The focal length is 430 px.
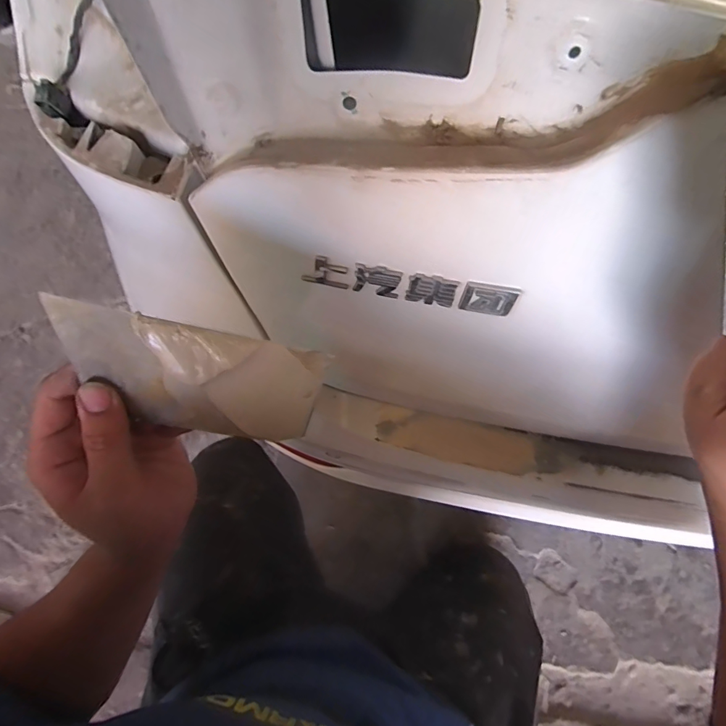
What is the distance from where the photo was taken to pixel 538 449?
0.41 m

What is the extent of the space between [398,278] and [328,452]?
9.38 inches

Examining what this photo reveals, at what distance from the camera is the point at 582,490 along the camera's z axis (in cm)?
41.3

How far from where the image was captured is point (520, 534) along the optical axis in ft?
3.10

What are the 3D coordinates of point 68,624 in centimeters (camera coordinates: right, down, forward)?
(-21.7, 19.3, 31.9)

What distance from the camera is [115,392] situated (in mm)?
243

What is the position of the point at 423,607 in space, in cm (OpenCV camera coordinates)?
(9.2, 37.6, 66.3)

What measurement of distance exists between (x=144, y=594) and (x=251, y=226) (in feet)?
0.92

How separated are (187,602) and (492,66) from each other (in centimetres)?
66.3

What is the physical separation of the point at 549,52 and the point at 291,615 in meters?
0.62

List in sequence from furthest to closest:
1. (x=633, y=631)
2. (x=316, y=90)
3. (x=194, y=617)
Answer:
(x=633, y=631), (x=194, y=617), (x=316, y=90)

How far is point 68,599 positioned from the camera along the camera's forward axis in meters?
0.32

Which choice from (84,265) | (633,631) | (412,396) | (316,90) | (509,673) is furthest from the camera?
(84,265)

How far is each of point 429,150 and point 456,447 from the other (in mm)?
276

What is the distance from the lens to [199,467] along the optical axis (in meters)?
0.71

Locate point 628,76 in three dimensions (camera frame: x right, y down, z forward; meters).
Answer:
(0.126, -0.136, 0.204)

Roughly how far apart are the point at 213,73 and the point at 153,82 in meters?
0.03

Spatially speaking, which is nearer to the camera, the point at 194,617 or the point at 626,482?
the point at 626,482

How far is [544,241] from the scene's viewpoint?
25.1 cm

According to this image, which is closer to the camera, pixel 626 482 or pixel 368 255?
pixel 368 255

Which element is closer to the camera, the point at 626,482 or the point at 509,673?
the point at 626,482

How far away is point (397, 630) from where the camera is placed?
615 mm

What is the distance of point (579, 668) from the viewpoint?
83.6 cm
